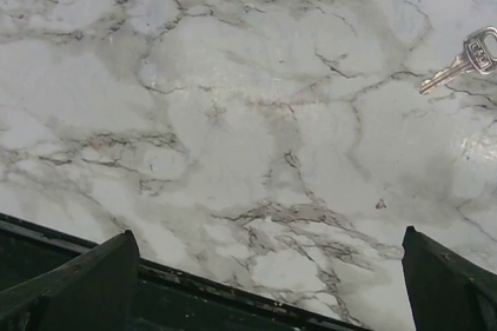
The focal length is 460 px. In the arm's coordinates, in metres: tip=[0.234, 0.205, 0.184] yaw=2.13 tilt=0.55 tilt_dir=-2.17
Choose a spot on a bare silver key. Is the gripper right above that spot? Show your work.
Bare silver key: pixel (477, 57)
Where the gripper would land: (339, 119)
Gap right in the picture ≈ 0.080 m
Gap up in the picture ≈ 0.042 m
Picture right, in the arm's axes = (cos(yaw), sin(yaw)) = (cos(2.13), sin(2.13)) = (-0.531, 0.848)
Picture up, in the arm's axes = (-sin(yaw), cos(yaw)) = (-0.848, -0.531)
Move = gap right × picture right + gap up × picture up = 0.080 × (-0.531, 0.848) + 0.042 × (-0.848, -0.531) = (-0.078, 0.046) m
Goal = tip + move = (0.234, 0.205) + (-0.078, 0.046) = (0.156, 0.251) m
Distance to move = √((-0.078)² + 0.046²) = 0.091 m
Lined up (within 0.02 m)? 0.091 ≥ 0.02, so no
